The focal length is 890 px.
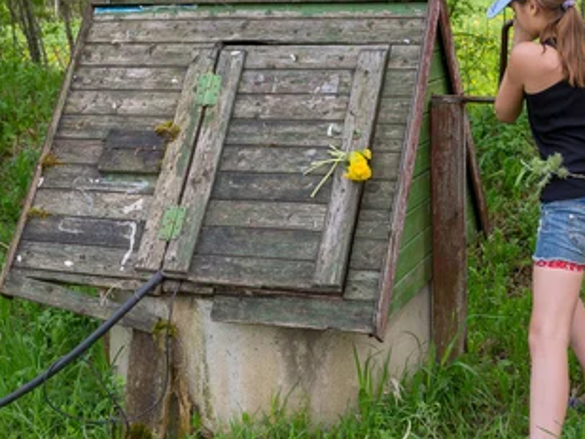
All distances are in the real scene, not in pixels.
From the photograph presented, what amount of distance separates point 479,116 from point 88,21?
2986 millimetres

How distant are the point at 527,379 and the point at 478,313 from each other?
0.63 m

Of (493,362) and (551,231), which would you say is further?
(493,362)

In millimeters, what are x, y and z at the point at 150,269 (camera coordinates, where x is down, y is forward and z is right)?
(203, 3648, -572)

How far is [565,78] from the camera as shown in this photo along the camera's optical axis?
9.69ft

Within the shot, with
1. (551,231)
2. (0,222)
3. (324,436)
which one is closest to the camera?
(551,231)

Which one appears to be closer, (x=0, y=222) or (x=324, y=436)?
(x=324, y=436)

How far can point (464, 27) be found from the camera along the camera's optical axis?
9.86 m

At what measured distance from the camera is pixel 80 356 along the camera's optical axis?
3909 millimetres

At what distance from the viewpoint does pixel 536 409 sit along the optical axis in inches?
122

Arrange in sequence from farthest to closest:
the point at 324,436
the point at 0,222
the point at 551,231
1. the point at 0,222
2. the point at 324,436
3. the point at 551,231

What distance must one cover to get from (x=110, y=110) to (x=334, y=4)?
114 centimetres

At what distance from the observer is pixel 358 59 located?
374 centimetres

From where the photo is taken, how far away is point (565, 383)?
3.10 metres

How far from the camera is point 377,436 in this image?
357 cm

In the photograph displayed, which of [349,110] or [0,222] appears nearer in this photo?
[349,110]

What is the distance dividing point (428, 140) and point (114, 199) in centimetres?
142

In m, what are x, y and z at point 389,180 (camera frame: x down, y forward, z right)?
(-0.15, 3.50, 0.38)

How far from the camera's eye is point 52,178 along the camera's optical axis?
414 cm

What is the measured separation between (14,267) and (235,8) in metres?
1.54

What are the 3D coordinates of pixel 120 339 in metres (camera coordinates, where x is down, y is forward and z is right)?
(0.55, 4.12, -0.78)

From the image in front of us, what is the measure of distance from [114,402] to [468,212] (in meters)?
2.19

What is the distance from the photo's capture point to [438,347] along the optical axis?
4.11 meters
